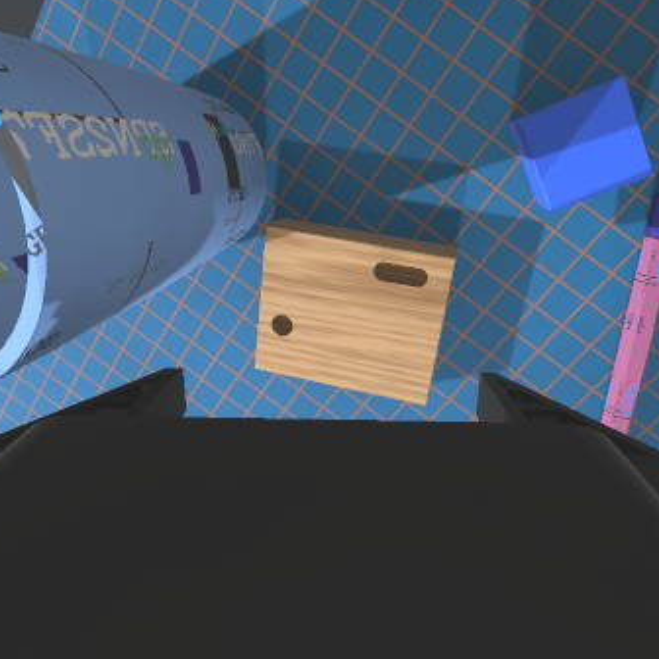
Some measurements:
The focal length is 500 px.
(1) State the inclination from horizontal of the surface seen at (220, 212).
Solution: Roughly 87°
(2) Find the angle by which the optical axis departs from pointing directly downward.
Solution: Roughly 25°
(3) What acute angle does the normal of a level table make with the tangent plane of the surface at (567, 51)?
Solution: Roughly 90°
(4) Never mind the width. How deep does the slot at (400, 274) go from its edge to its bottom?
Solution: Roughly 0.9 cm
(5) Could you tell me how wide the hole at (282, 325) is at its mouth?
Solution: Roughly 0.9 cm
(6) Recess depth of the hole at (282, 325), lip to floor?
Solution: Roughly 0.8 cm
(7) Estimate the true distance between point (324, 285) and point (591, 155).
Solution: Roughly 9.8 cm
